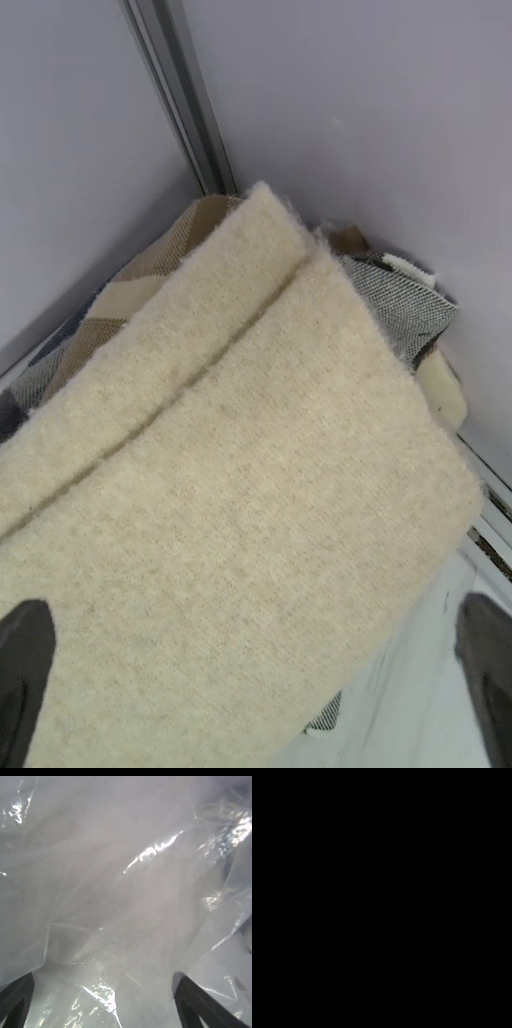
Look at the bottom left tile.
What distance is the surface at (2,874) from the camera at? 79 millimetres
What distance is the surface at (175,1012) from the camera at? 178 millimetres
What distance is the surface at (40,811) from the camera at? 89 millimetres
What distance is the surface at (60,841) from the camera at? 100 millimetres
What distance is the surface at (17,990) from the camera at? 71 millimetres
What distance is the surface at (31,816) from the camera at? 86 millimetres
